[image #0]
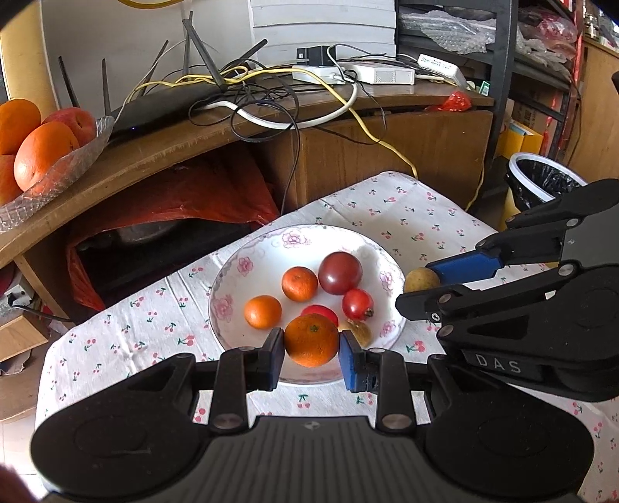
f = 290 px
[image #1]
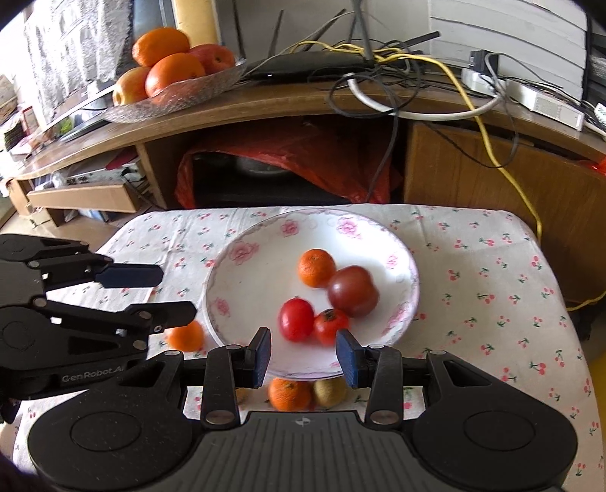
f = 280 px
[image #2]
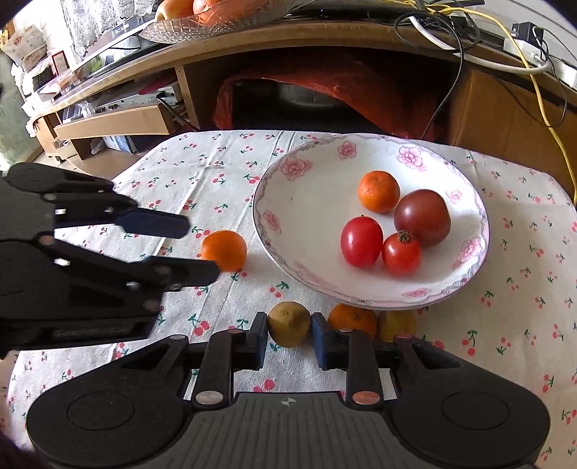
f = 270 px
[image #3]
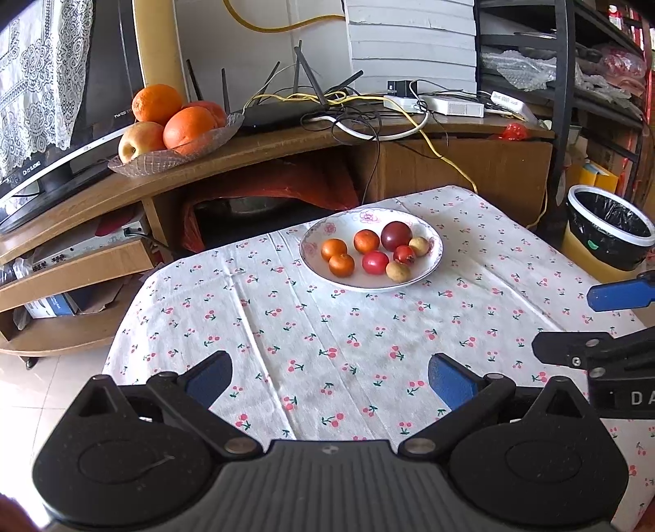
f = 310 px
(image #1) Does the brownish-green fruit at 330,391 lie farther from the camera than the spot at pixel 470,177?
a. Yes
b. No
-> b. No
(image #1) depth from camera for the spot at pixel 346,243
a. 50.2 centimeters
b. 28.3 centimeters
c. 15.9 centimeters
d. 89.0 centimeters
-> b. 28.3 centimeters
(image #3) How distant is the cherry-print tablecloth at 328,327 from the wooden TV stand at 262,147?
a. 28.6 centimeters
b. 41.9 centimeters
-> a. 28.6 centimeters
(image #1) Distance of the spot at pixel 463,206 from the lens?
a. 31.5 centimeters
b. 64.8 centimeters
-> a. 31.5 centimeters
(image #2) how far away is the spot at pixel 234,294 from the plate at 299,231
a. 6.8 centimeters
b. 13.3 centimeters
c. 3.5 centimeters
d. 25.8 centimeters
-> a. 6.8 centimeters
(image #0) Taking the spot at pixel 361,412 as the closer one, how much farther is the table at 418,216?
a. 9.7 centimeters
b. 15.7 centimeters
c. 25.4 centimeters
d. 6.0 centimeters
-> b. 15.7 centimeters
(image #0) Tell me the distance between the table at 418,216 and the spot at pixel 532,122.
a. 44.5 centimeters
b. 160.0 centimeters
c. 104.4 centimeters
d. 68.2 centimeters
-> c. 104.4 centimeters
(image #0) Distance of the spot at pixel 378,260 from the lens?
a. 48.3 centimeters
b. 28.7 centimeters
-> b. 28.7 centimeters
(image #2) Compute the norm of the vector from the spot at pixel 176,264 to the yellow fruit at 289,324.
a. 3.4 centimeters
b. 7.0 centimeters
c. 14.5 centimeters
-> b. 7.0 centimeters
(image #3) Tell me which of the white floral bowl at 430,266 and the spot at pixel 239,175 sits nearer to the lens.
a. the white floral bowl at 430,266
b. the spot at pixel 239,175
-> a. the white floral bowl at 430,266
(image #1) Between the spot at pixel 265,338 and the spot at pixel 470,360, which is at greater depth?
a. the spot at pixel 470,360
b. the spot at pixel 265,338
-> a. the spot at pixel 470,360
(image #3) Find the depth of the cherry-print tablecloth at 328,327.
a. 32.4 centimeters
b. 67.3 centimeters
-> a. 32.4 centimeters
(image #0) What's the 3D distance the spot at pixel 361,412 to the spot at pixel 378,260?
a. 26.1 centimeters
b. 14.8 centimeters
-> b. 14.8 centimeters
